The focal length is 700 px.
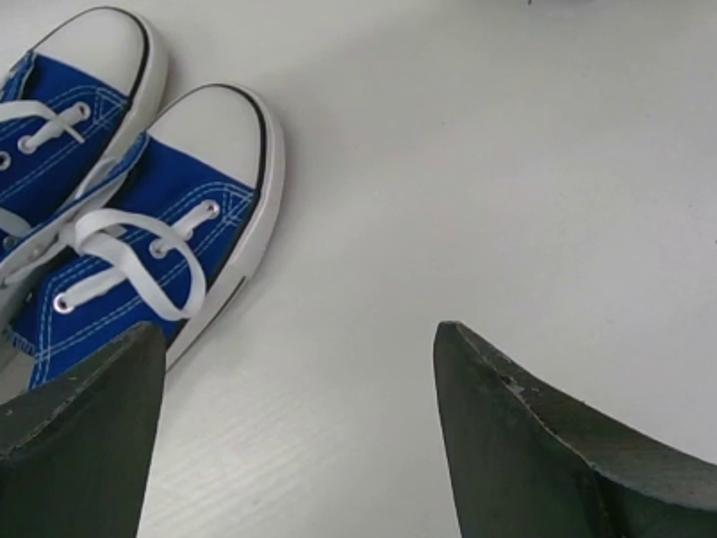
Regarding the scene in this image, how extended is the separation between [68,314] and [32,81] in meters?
0.14

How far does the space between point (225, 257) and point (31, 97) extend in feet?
0.44

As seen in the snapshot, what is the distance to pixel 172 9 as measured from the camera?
430 millimetres

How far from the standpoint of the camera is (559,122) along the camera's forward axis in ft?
1.31

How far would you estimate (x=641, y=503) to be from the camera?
0.06 metres

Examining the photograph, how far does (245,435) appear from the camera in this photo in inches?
13.45

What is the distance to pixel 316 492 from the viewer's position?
33.2 cm

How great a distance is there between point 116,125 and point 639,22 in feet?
1.02

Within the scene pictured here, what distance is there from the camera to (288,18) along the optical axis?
16.77 inches

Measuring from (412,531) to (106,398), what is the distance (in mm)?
251

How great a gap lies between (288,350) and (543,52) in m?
0.23

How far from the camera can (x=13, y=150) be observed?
12.92 inches

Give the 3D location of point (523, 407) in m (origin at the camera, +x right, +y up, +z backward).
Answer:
(0.023, -0.019, -0.099)

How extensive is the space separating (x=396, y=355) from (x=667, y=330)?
13.5cm

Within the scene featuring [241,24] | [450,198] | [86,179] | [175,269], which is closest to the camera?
[175,269]

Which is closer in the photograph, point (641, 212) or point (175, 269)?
point (175, 269)

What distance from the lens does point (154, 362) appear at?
13.7 cm

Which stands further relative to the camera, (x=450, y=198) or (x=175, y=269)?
(x=450, y=198)

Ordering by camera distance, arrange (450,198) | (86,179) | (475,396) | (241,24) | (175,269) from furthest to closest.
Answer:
(241,24), (450,198), (86,179), (175,269), (475,396)

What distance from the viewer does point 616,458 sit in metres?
0.08

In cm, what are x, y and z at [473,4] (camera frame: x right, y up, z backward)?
(7.0, 16.2, -42.7)

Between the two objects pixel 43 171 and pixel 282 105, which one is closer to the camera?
pixel 43 171

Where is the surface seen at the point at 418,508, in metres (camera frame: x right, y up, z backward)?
(0.027, -0.111, -0.330)
